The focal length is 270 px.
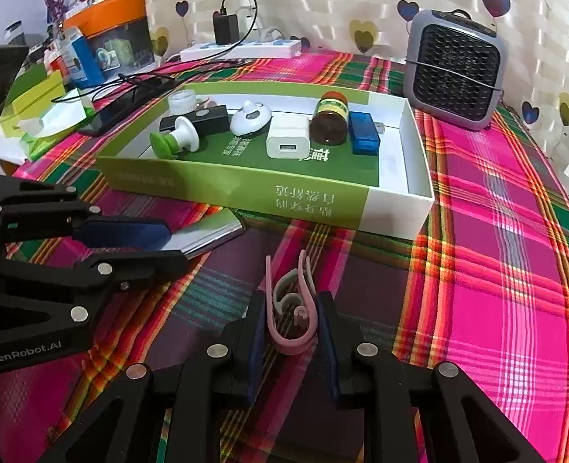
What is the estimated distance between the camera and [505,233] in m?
0.15

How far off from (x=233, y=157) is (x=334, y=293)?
0.445 feet

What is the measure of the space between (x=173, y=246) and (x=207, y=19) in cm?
63.2

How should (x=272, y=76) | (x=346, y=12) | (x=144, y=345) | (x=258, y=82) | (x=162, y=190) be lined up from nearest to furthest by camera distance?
(x=144, y=345)
(x=162, y=190)
(x=258, y=82)
(x=272, y=76)
(x=346, y=12)

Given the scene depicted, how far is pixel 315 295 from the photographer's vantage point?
0.12 meters

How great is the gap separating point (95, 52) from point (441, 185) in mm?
756

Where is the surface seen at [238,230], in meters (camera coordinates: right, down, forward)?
(-0.027, -0.001, 0.157)

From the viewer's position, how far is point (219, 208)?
17.5cm

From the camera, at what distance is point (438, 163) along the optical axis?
20.2cm

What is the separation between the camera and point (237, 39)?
0.45 metres

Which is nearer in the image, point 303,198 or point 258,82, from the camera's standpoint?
point 303,198

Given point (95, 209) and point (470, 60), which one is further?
point (470, 60)

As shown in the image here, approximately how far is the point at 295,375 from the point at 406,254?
0.09 meters

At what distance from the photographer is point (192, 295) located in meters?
0.14

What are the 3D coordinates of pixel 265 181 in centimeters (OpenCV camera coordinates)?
(-1.1, -2.7, 14.7)

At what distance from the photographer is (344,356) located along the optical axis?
7.6 cm

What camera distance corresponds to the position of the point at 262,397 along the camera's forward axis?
0.10 meters

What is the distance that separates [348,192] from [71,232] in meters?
0.15

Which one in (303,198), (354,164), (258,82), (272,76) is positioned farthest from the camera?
(272,76)

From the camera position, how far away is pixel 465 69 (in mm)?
197

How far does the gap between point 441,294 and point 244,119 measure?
200 mm

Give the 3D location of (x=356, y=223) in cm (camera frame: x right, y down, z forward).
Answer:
(4.2, -0.5, 15.3)
